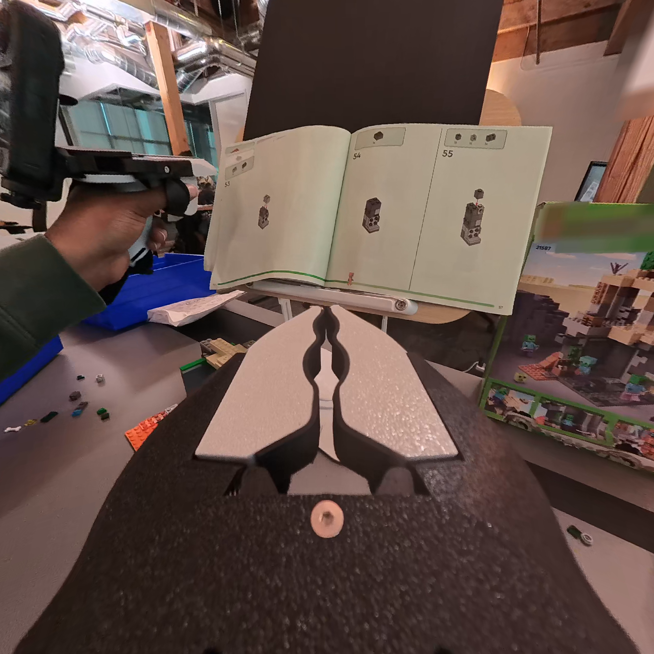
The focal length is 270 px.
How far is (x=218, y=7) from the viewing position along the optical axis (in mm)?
3495

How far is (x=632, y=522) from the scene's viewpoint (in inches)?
10.10

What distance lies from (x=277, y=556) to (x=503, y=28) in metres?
6.846

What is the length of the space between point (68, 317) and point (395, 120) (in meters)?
0.372

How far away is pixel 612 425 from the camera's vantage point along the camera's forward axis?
0.303 m

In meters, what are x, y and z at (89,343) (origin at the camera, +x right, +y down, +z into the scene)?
(-0.469, 0.033, 0.541)

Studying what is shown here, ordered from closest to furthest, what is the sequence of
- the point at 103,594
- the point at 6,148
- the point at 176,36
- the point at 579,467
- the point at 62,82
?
1. the point at 103,594
2. the point at 6,148
3. the point at 579,467
4. the point at 176,36
5. the point at 62,82

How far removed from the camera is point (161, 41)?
11.052 ft

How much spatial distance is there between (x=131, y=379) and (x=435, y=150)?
1.722ft

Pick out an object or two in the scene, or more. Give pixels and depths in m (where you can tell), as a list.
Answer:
- white stand (336, 293): 0.301 m
- open instruction booklet (382, 212): 0.289 m
- crumpled paper bag (191, 308)
- orange plate (148, 424)

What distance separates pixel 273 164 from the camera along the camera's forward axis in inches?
12.87

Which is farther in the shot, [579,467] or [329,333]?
[579,467]

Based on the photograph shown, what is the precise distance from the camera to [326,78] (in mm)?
326

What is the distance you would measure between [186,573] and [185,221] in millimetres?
4079

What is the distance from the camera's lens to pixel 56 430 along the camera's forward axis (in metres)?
0.349

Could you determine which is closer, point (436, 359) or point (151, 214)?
point (151, 214)

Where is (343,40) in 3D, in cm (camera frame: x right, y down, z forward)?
(2.0, -33.5, 32.1)

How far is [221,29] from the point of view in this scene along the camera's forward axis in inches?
144.13
